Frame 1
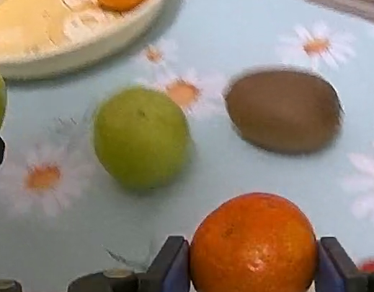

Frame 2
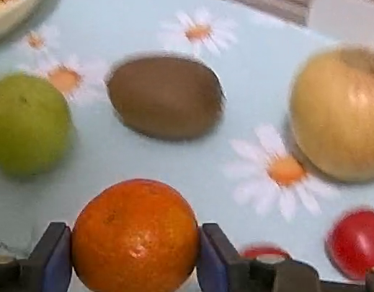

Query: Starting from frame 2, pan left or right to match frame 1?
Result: left
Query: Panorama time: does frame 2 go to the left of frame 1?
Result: no
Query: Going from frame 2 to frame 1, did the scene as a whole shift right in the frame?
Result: yes
